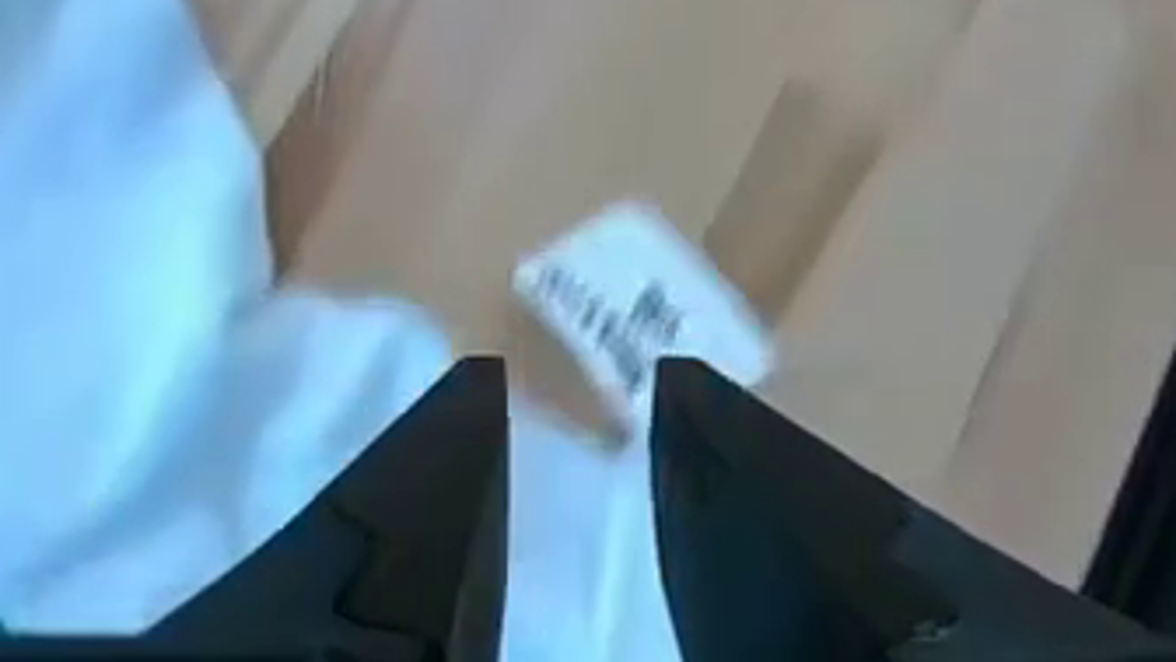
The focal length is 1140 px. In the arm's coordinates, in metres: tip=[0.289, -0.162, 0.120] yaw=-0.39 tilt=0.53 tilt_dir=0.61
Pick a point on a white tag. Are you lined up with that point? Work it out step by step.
White tag: pixel (624, 288)
Spot straight below the gripper: (352, 367)
Error right in the picture ≈ 0.056 m
Error up in the picture ≈ 0.016 m
Picture right, in the arm's axes = (cos(yaw), sin(yaw)) = (cos(-0.39), sin(-0.39)) = (0.925, -0.380)
Picture up, in the arm's axes = (-sin(yaw), cos(yaw)) = (0.380, 0.925)
Move = error right * picture right + error up * picture up = 0.056 * (0.925, -0.380) + 0.016 * (0.380, 0.925) = (0.058, -0.006) m
New position = tip + move = (0.289, -0.162) + (0.058, -0.006) = (0.347, -0.168) m
Length of the move = sqrt(0.058^2 + (-0.006)^2) = 0.058 m
Lined up (within 0.02 m)? 0.058 >= 0.02, so no
